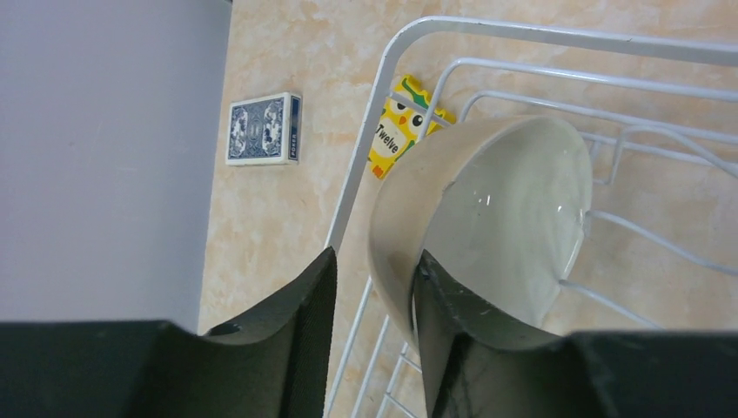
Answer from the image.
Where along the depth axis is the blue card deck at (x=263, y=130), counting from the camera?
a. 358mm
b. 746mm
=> a
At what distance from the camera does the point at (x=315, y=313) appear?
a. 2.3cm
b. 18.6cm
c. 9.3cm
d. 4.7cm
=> c
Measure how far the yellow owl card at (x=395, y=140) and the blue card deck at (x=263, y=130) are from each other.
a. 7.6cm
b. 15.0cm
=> b
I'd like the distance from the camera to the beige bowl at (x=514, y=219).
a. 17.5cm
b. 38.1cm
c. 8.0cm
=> a
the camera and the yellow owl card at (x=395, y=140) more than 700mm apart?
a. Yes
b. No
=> b
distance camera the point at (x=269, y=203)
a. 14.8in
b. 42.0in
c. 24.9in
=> a
